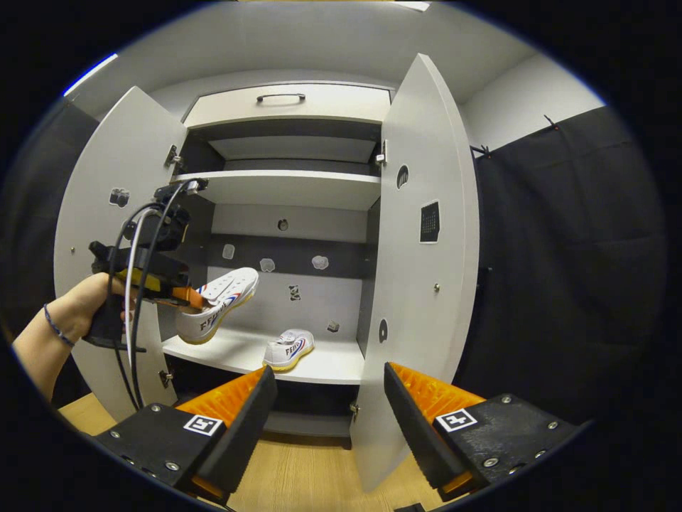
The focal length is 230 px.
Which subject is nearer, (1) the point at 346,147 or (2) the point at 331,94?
(2) the point at 331,94

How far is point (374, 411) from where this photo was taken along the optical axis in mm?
282

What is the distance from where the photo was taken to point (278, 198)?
614 millimetres

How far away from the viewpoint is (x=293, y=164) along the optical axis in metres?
0.71

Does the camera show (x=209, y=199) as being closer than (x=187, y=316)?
No

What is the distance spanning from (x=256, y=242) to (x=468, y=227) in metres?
0.63

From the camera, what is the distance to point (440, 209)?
0.19 metres

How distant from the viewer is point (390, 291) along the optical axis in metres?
0.32

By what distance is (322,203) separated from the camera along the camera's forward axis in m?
0.64

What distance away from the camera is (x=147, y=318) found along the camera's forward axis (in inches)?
13.61

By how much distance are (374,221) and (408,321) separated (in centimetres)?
38.0

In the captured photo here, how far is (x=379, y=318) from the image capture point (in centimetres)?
35.3

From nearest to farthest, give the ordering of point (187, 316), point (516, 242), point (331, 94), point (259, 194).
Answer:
point (187, 316)
point (331, 94)
point (259, 194)
point (516, 242)

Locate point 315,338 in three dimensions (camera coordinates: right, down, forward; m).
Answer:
(-0.076, 0.283, 0.647)

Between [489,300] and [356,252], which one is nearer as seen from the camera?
[356,252]

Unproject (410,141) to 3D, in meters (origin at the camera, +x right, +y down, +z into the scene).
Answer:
(0.098, -0.178, 0.265)

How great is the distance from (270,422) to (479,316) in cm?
112.2

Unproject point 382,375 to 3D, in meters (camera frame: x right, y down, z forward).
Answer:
(0.064, 0.196, 0.286)

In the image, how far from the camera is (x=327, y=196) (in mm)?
571

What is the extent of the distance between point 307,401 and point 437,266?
63.2 centimetres

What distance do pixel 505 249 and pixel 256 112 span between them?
4.043 ft

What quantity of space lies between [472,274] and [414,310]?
0.10m

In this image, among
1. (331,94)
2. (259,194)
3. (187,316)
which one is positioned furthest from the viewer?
(259,194)
